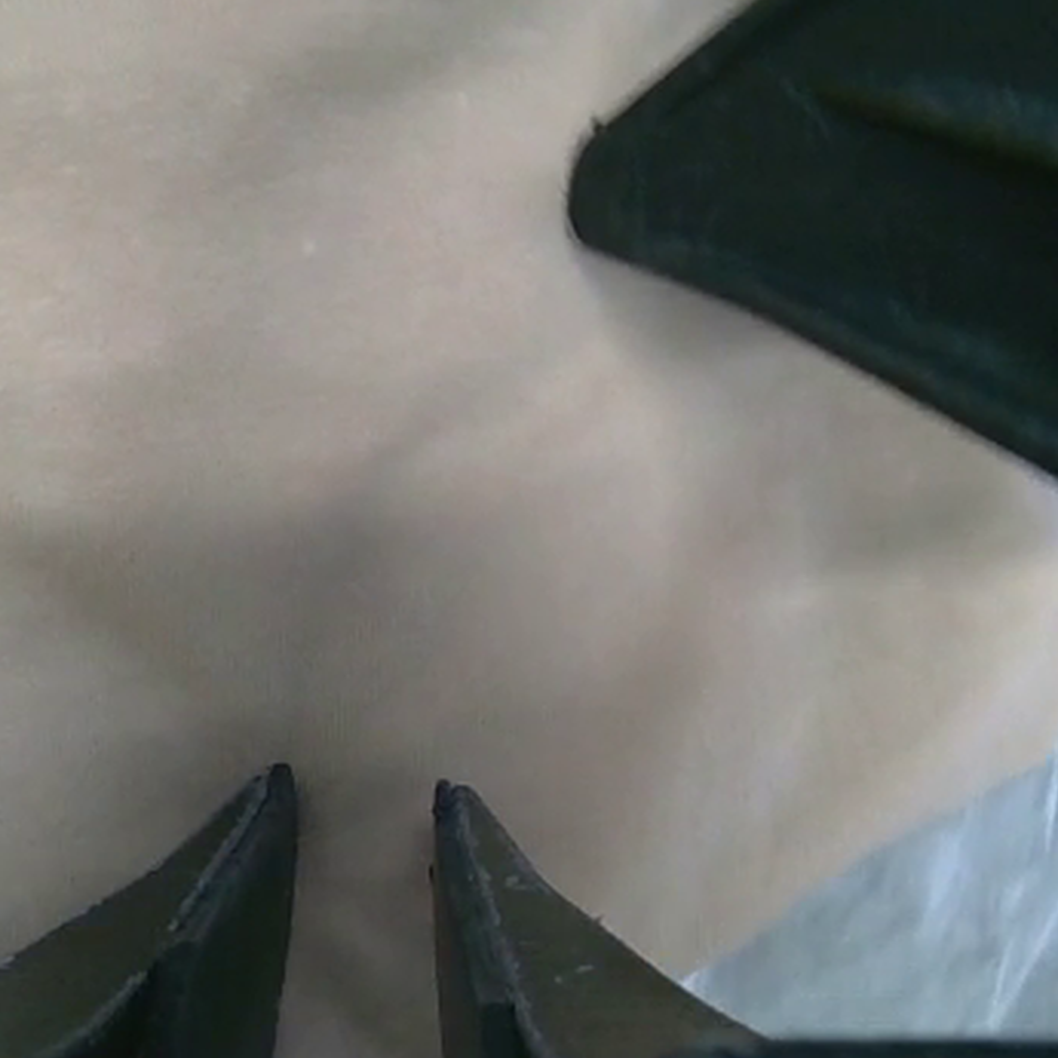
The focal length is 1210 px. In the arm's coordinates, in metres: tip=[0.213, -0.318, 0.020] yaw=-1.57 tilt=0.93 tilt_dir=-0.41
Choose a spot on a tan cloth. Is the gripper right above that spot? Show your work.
Tan cloth: at (35, 372)
Going straight down, the gripper lands at: (340, 800)
Offset right in the image: about -0.038 m
Offset up in the image: about 0.050 m
Image right, in the arm's axes = (cos(yaw), sin(yaw)) = (cos(-1.57), sin(-1.57)) = (0.001, -1.000)
Image up, in the arm's axes = (-sin(yaw), cos(yaw)) = (1.000, 0.001)
Move = offset right * image right + offset up * image up = -0.038 * (0.001, -1.000) + 0.050 * (1.000, 0.001) = (0.050, 0.038) m
Goal = tip + move = (0.213, -0.318) + (0.050, 0.038) = (0.263, -0.280) m
Length of the move = sqrt(0.050^2 + 0.038^2) = 0.063 m
Lined up (within 0.02 m)? 0.063 >= 0.02, so no
